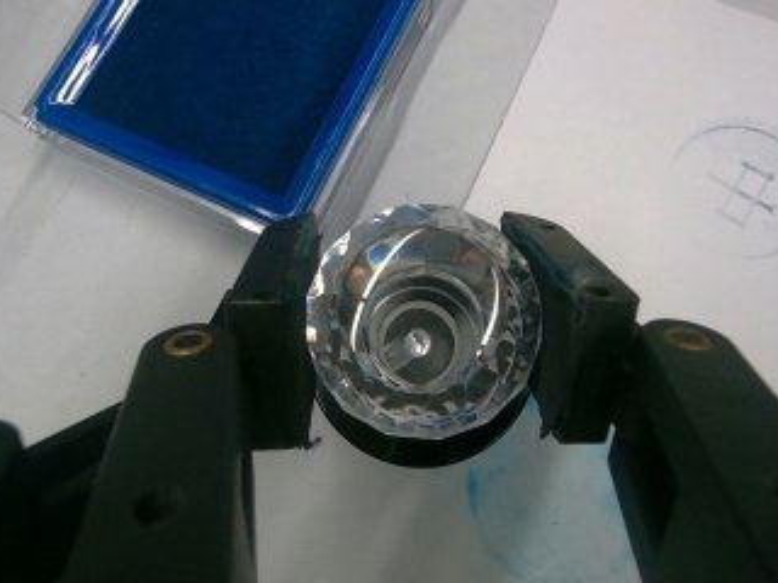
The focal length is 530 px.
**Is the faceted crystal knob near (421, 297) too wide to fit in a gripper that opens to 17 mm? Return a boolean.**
True

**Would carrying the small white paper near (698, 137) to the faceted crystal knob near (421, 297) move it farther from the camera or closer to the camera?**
Closer

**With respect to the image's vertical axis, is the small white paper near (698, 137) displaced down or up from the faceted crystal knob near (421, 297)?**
Up

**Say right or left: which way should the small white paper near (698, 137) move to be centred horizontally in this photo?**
Left

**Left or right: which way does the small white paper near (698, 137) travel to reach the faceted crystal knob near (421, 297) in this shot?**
Left

